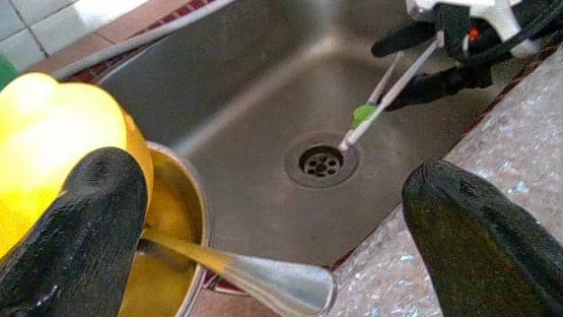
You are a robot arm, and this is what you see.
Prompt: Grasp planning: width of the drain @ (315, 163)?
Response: 83 mm wide.

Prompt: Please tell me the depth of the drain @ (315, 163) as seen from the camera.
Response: 481 mm from the camera.

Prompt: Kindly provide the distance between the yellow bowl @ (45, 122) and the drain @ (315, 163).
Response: It comes to 314 mm.

